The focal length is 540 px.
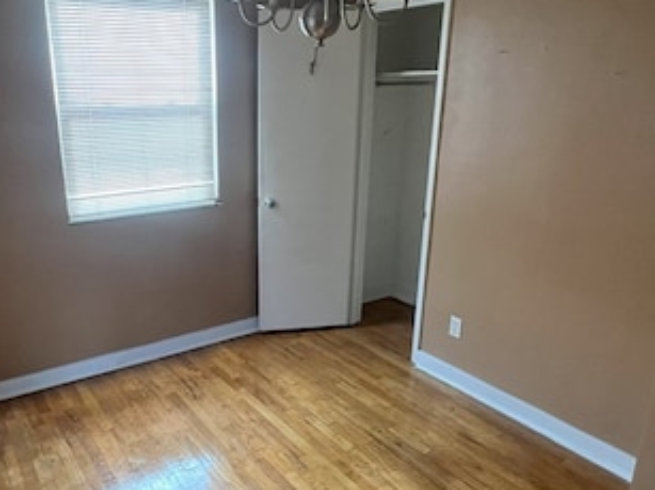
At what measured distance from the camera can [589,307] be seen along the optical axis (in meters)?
2.50

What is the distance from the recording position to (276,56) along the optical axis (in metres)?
3.14

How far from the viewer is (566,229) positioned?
2.53 meters

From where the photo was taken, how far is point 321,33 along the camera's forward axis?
1.55 m

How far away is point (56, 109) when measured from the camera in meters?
2.52

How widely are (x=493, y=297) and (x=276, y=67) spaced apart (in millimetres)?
1751

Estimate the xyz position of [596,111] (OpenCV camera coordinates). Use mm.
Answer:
(1039, -530, 2369)

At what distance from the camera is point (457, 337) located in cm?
306

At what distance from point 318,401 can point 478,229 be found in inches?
47.5

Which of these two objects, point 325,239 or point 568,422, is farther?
point 325,239

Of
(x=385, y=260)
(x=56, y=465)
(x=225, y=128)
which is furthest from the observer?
(x=385, y=260)

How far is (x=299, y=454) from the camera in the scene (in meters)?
2.40

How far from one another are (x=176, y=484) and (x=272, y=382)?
0.93m

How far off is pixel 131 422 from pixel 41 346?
693mm

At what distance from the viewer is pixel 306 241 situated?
11.4 ft

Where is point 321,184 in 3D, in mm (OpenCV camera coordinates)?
(-80, -375, 3408)

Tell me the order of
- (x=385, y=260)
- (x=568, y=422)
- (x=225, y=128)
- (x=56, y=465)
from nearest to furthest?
(x=56, y=465), (x=568, y=422), (x=225, y=128), (x=385, y=260)

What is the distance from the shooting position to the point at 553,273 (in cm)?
261

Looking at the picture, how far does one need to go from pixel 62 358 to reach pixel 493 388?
7.61ft

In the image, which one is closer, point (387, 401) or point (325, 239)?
point (387, 401)

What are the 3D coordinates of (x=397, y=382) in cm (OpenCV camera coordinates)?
(35, 77, 308)

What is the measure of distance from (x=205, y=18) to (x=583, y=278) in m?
2.30

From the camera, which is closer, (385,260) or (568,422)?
(568,422)
